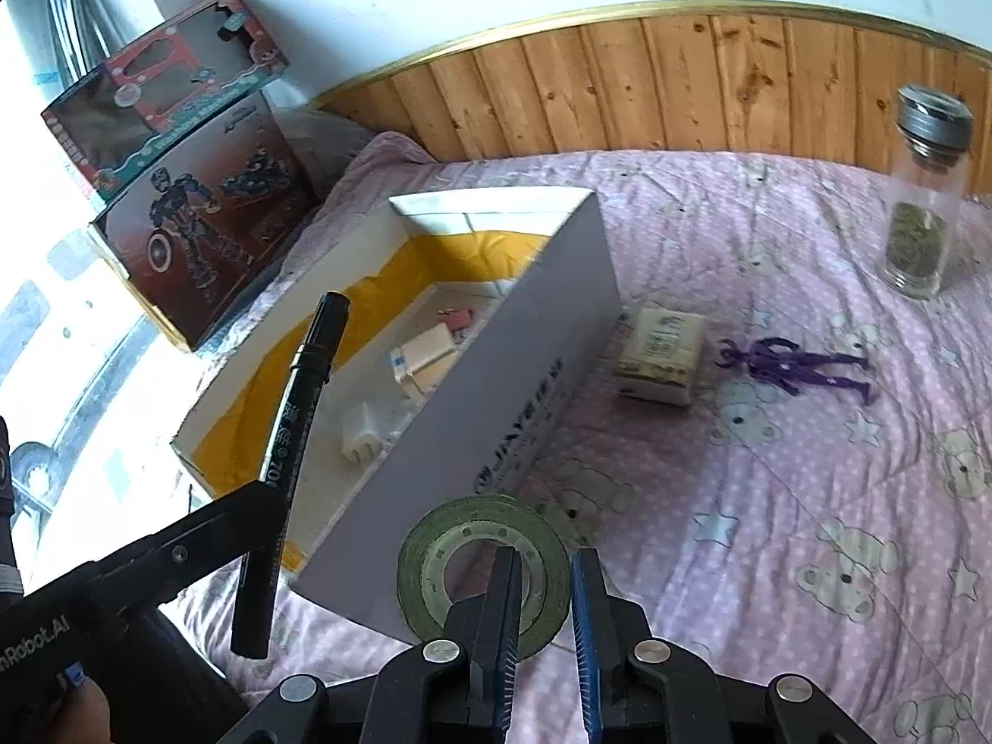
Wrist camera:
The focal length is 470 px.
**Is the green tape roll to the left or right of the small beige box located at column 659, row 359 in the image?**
Left.

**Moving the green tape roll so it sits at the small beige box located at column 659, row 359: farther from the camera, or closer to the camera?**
Farther.

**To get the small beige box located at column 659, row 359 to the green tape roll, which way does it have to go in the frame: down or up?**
Down.

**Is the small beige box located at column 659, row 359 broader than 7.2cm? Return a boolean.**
False

